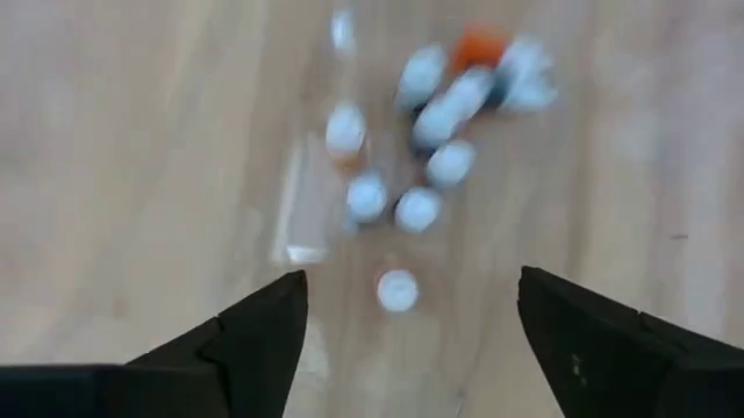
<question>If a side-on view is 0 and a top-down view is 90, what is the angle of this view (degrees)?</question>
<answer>84</answer>
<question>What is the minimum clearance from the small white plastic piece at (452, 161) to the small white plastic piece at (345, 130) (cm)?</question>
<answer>3</answer>
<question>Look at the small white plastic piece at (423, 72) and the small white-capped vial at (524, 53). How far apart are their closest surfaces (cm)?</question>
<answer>3</answer>
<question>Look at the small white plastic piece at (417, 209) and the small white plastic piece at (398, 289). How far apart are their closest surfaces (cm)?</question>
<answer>2</answer>
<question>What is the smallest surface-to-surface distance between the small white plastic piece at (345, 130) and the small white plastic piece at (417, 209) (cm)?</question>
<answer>3</answer>
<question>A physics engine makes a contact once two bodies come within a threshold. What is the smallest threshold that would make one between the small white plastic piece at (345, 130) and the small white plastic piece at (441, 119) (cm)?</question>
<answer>2</answer>
